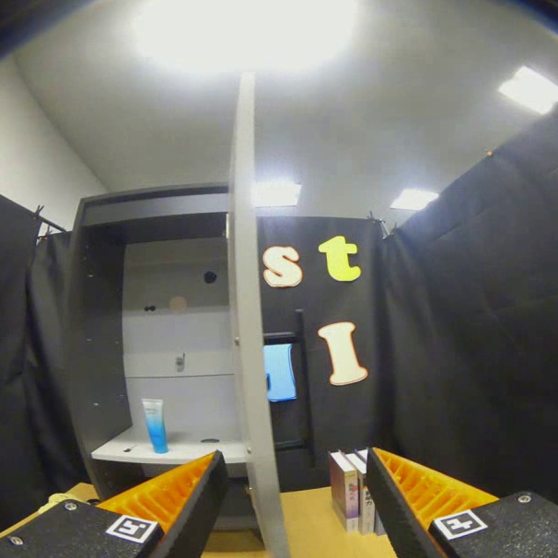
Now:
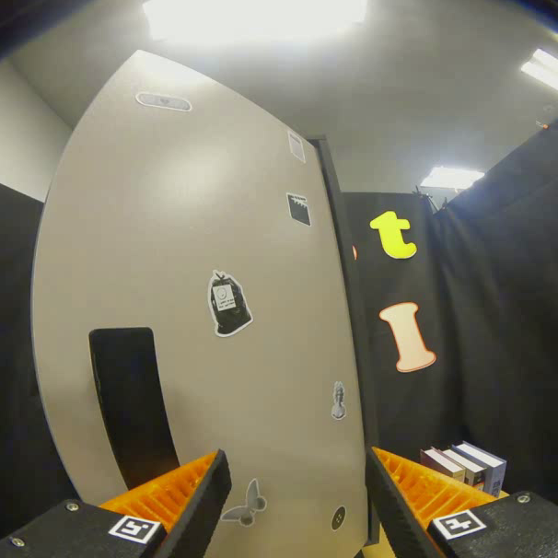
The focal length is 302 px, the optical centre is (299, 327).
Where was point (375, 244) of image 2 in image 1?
[321, 267]
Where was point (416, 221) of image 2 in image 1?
[364, 245]
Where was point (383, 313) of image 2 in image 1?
[321, 331]
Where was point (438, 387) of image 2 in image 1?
[370, 400]
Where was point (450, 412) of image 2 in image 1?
[380, 424]
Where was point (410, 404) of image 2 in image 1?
[341, 415]
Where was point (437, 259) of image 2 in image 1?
[380, 281]
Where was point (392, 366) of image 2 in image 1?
[326, 380]
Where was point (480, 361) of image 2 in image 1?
[410, 378]
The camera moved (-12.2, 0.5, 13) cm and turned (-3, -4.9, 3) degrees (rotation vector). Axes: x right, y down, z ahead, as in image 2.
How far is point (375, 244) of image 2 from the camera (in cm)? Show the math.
Match in image 1: (321, 267)
Lens distortion: too large to triangulate
Estimated depth: about 121.1 cm
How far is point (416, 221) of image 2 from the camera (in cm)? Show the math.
Match in image 1: (364, 245)
Lens distortion: too large to triangulate
Estimated depth: about 123.8 cm
